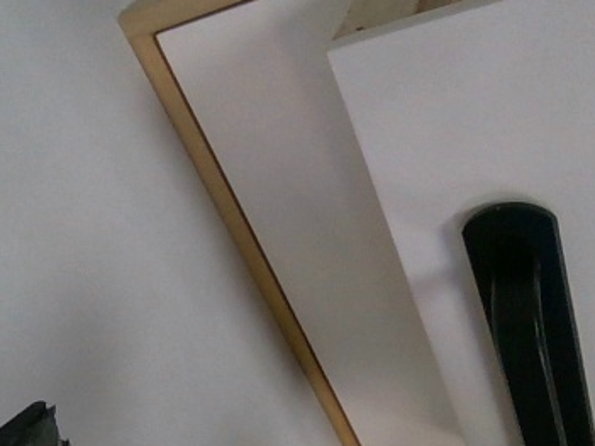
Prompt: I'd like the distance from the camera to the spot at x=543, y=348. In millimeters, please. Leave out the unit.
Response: 208

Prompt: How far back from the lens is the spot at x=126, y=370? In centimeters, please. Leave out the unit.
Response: 26.4

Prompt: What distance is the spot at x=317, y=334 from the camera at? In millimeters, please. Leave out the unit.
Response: 389

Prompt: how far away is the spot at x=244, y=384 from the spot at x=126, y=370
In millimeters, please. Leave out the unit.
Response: 95

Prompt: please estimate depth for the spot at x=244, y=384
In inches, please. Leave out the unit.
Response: 13.6

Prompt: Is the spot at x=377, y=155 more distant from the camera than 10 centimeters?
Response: yes

